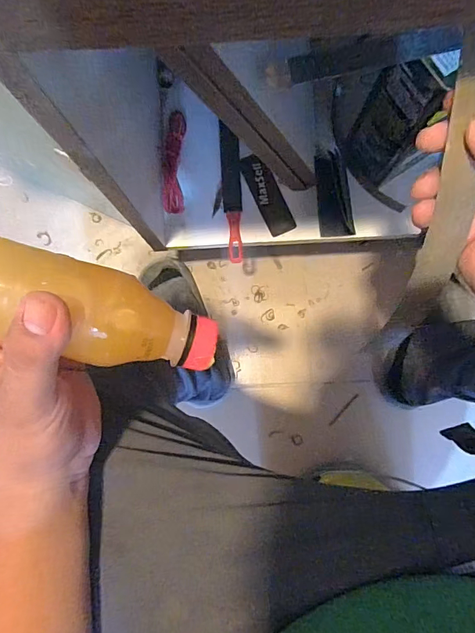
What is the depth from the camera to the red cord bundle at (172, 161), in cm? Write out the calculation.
Edge pixels: (175, 109), (172, 214)
True size across the line of sight ≈ 16.2 cm
Size in pixels = √((175 − 172)² + (214 − 109)²) = 105 px
Focal length ≈ 410 px
Depth = focal length × true size / size in pixels = 410 × 16.2 / 105 = 63.3 cm
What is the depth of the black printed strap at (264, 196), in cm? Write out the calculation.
Edge pixels: (248, 156), (285, 233)
True size across the line of sight ≈ 13.4 cm
Size in pixels = √((285 − 248)² + (233 − 156)²) = 85 px
Depth = focal length × true size / size in pixels = 410 × 13.4 / 85 = 64.6 cm
